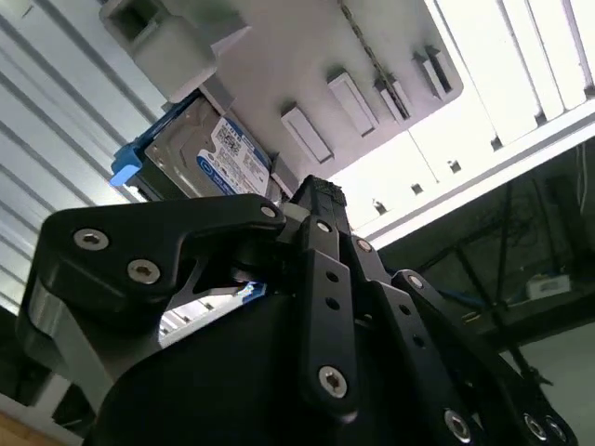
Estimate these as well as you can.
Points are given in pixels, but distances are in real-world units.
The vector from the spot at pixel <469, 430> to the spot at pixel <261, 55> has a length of 28.7 cm.
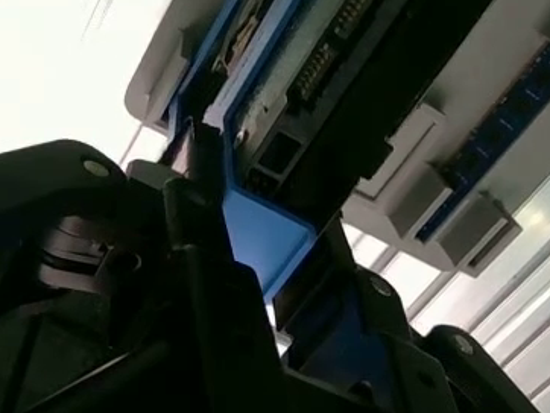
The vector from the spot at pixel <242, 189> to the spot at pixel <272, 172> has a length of 0.7 cm.
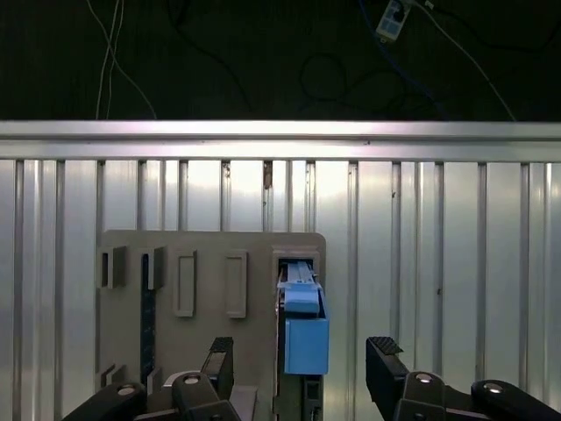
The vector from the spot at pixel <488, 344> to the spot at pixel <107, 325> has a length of 35.5 cm.
